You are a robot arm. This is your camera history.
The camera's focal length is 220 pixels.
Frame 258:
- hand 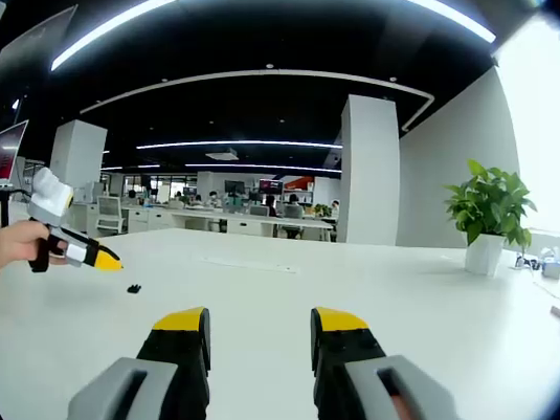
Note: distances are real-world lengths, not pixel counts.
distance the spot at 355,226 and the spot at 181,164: Around 3.94m.
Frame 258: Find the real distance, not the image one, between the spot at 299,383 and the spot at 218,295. Around 0.23m.
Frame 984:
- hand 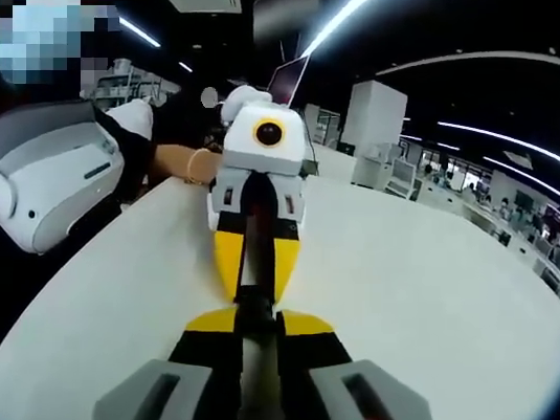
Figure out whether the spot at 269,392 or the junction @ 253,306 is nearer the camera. The spot at 269,392.
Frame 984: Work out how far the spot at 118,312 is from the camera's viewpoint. Around 0.10m.
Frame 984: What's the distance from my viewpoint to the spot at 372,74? Around 3.93m.
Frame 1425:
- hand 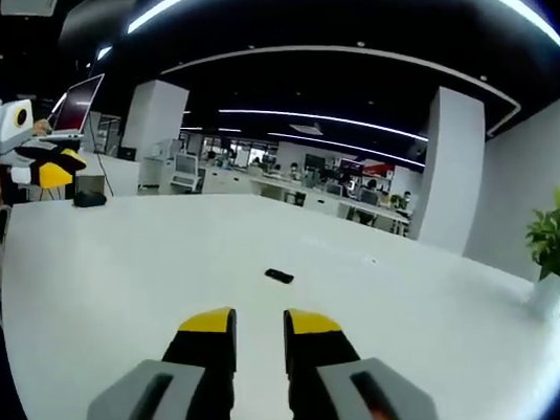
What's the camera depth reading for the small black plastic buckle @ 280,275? Around 0.34m.
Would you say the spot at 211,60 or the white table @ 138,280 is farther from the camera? The spot at 211,60.
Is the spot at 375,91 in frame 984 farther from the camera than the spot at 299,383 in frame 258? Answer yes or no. Yes.
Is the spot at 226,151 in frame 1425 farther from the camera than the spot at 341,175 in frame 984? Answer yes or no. Yes.
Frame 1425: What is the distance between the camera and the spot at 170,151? Around 3.71m.
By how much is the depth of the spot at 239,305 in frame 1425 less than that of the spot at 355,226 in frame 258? 2.86m.
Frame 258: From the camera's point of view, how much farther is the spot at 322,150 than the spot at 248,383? Around 4.51m.
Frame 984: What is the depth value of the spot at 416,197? Around 2.78m.
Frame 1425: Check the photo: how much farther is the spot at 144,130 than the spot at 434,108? Around 1.21m.
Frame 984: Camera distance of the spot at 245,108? Around 0.18m.
